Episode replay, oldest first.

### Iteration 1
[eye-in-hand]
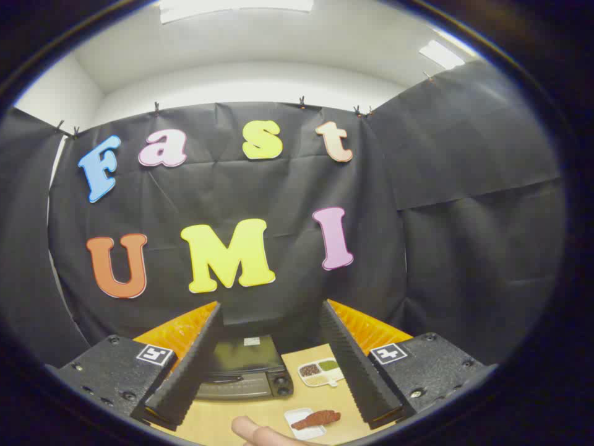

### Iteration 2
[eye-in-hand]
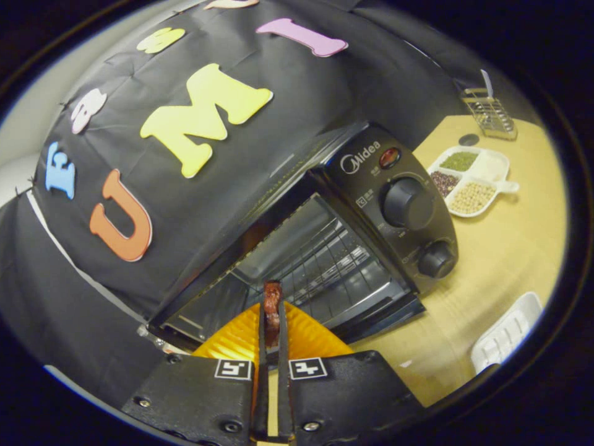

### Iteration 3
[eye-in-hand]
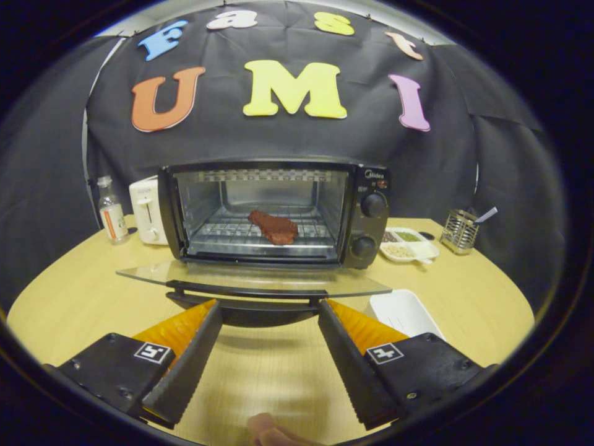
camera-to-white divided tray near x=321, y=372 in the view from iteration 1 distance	49.3 cm
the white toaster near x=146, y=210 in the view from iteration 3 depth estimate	32.9 cm
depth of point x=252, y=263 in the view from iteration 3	30.2 cm
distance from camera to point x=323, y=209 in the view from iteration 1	88.6 cm
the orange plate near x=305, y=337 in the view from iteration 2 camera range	9.2 cm
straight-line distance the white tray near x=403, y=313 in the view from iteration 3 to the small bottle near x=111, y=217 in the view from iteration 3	61.7 cm
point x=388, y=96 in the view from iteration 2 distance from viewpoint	43.8 cm
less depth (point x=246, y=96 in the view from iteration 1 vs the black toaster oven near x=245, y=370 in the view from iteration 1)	the black toaster oven near x=245, y=370 in the view from iteration 1
